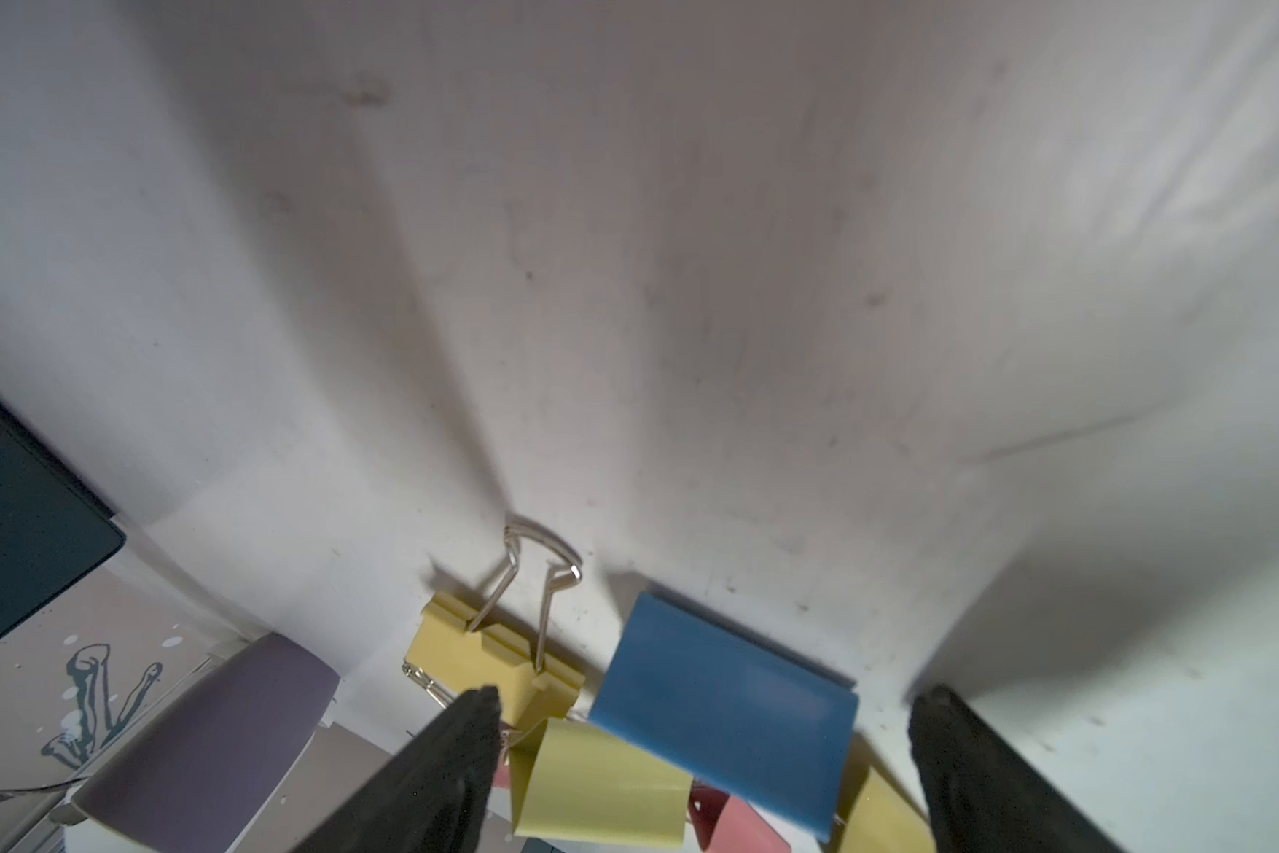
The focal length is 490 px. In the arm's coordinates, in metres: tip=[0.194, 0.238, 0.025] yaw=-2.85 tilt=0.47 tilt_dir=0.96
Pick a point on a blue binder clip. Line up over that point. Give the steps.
Blue binder clip: at (702, 697)
Where the gripper would land: (716, 680)
Offset right in the picture: about -0.002 m
Offset up in the picture: about -0.004 m
Picture right, in the arm's axes = (cos(yaw), sin(yaw)) = (cos(-2.85), sin(-2.85)) = (-0.958, -0.287)
Picture up, in the arm's axes = (-sin(yaw), cos(yaw)) = (0.287, -0.958)
Move = offset right * picture right + offset up * picture up = -0.002 * (-0.958, -0.287) + (-0.004) * (0.287, -0.958) = (0.001, 0.004) m
New position = tip + move = (0.194, 0.238) + (0.001, 0.004) = (0.195, 0.242) m
Distance to move = sqrt(0.001^2 + 0.004^2) = 0.004 m
Lined up before the move (within 0.02 m)? 0.004 < 0.02, so yes
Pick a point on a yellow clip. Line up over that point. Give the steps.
Yellow clip: at (595, 791)
Where the gripper would land: (716, 680)
Offset right in the picture: about -0.029 m
Offset up in the picture: about -0.060 m
Picture right, in the arm's axes = (cos(yaw), sin(yaw)) = (cos(-2.85), sin(-2.85)) = (-0.958, -0.287)
Picture up, in the arm's axes = (-sin(yaw), cos(yaw)) = (0.287, -0.958)
Move = offset right * picture right + offset up * picture up = -0.029 * (-0.958, -0.287) + (-0.060) * (0.287, -0.958) = (0.011, 0.066) m
New position = tip + move = (0.194, 0.238) + (0.011, 0.066) = (0.205, 0.304) m
Distance to move = sqrt(0.011^2 + 0.066^2) = 0.067 m
Lined up before the move (within 0.02 m)? 0.067 >= 0.02, so no
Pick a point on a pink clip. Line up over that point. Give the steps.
Pink clip: at (740, 843)
Where the gripper would land: (716, 680)
Offset right in the picture: about 0.013 m
Offset up in the picture: about -0.120 m
Picture right, in the arm's axes = (cos(yaw), sin(yaw)) = (cos(-2.85), sin(-2.85)) = (-0.958, -0.287)
Picture up, in the arm's axes = (-sin(yaw), cos(yaw)) = (0.287, -0.958)
Move = offset right * picture right + offset up * picture up = 0.013 * (-0.958, -0.287) + (-0.120) * (0.287, -0.958) = (-0.047, 0.111) m
New position = tip + move = (0.194, 0.238) + (-0.047, 0.111) = (0.147, 0.349) m
Distance to move = sqrt((-0.047)^2 + 0.111^2) = 0.121 m
Lined up before the move (within 0.02 m)? 0.121 >= 0.02, so no
